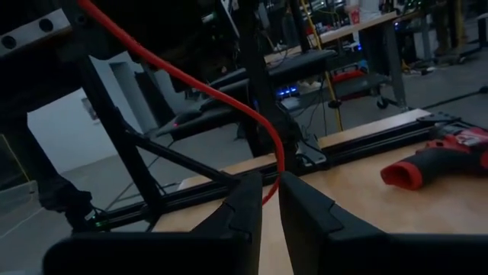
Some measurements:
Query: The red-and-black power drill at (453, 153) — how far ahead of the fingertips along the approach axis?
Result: about 267 millimetres
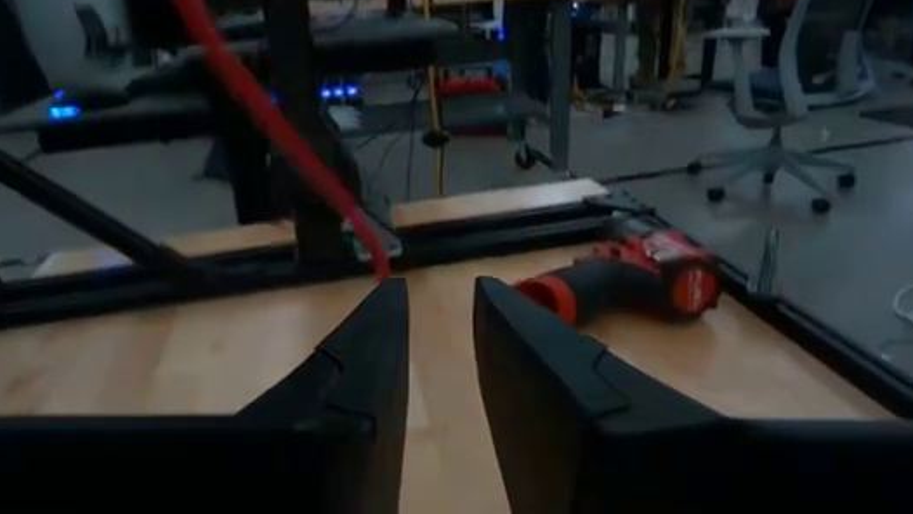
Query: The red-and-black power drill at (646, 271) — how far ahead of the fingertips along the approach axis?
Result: about 329 millimetres
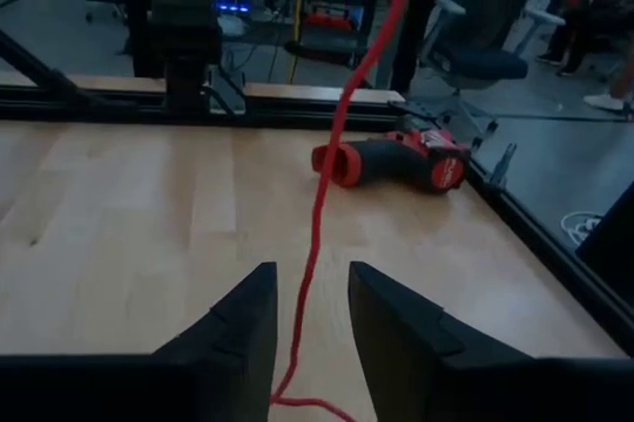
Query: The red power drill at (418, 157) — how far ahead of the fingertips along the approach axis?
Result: about 332 millimetres
